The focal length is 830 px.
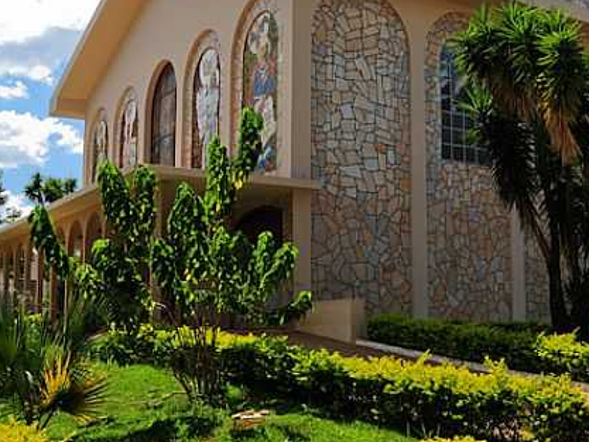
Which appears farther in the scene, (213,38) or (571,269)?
(213,38)

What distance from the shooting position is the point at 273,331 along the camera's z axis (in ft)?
58.2

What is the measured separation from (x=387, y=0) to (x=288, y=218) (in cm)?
578

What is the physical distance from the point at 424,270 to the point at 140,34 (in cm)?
1352

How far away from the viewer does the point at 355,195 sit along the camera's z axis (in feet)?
60.8

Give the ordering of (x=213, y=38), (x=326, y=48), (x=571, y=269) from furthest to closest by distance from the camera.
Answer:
(x=213, y=38), (x=326, y=48), (x=571, y=269)

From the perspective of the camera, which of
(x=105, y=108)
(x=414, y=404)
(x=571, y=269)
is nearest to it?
(x=414, y=404)

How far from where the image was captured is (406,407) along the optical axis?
28.9 ft

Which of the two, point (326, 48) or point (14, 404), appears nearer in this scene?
point (14, 404)

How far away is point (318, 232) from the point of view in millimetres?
18002

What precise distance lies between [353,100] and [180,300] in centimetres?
972

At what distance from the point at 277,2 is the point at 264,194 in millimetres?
4415

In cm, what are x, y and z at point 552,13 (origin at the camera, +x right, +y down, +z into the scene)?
(482, -389, 1501)

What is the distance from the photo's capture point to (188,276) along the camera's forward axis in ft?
34.5

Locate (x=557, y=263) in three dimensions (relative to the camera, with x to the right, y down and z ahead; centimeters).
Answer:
(511, 83, 1564)

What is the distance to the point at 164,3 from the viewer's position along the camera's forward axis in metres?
25.0

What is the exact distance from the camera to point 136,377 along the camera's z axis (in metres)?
13.3

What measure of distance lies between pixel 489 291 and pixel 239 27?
354 inches

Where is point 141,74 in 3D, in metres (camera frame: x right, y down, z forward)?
(-4.77, -4.66, 27.08)

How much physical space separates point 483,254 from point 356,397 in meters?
11.2

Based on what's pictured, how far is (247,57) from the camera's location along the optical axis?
2049 cm

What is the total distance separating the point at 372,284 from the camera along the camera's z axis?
18.4 metres

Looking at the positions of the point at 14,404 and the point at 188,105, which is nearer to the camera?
the point at 14,404
